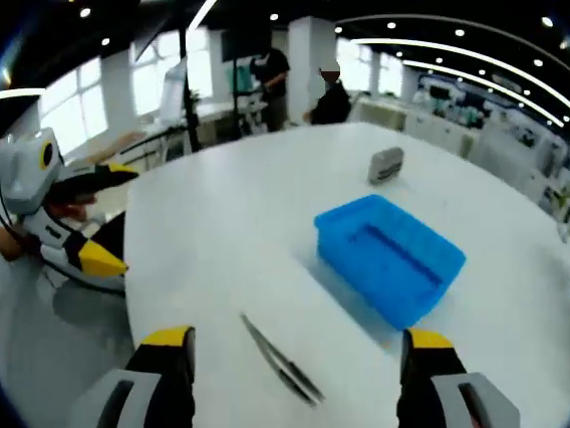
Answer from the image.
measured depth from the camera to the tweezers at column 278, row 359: 17 cm
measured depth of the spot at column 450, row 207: 36 cm
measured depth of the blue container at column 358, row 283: 22 cm
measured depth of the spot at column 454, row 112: 318 cm
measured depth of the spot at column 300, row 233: 32 cm
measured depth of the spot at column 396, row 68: 384 cm
